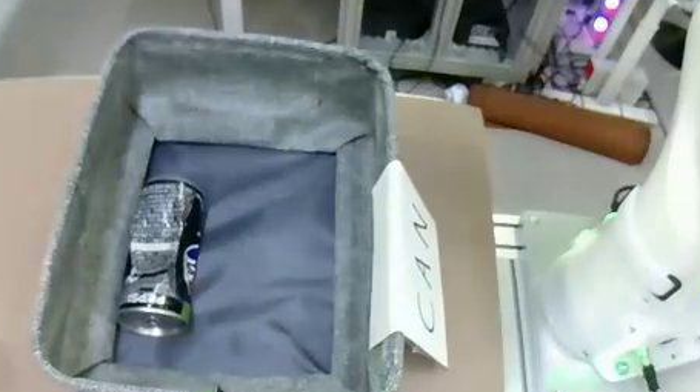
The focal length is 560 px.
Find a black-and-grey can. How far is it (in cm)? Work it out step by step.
Location: (168, 222)
Endpoints: (153, 336), (171, 180)
Span in the image = √((171 − 153)² + (336 − 180)²) = 157 px
Physical span ≈ 11.8 cm
Depth = focal length × physical span / span in the image = 560 × 11.8 / 157 = 42.1 cm
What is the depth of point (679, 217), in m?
0.385
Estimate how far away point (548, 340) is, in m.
0.536
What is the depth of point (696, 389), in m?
0.515
